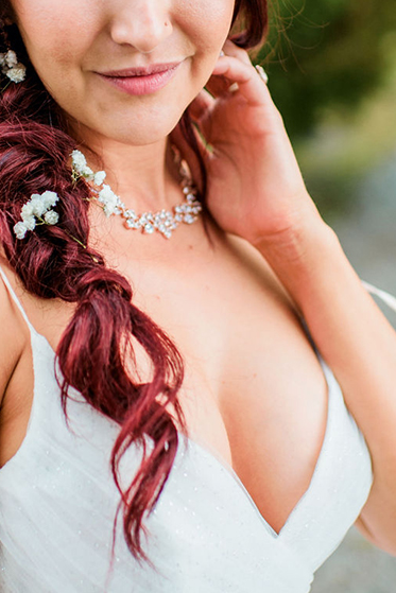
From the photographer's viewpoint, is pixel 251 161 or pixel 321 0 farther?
pixel 321 0

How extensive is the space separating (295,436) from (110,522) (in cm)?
44

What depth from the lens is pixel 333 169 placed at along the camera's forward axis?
464 inches

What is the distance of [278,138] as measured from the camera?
1873mm

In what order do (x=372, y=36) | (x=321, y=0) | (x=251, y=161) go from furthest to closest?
(x=372, y=36)
(x=321, y=0)
(x=251, y=161)

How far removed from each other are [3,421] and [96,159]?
1.92 feet

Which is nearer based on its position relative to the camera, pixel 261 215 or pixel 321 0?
pixel 261 215

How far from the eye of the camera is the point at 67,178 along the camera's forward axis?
1493 mm

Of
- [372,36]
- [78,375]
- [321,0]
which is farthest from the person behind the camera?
[372,36]

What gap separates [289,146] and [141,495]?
0.94m

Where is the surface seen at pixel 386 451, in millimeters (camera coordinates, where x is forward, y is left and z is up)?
(1790, -380, -308)

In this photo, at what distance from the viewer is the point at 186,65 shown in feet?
4.90

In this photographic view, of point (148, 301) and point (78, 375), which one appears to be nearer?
point (78, 375)

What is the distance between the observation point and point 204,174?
1988 mm

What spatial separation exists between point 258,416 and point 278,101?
6962 mm

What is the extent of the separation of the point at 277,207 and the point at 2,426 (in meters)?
0.79

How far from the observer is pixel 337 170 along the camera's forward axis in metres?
11.7

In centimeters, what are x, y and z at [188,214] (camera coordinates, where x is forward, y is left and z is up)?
(190, 2, 19)

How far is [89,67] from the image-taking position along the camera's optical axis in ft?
4.57

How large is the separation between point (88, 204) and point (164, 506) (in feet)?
1.85

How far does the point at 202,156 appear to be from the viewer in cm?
200

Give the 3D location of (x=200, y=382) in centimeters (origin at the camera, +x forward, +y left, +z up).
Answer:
(157, 0, -15)

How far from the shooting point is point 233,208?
1.91 metres
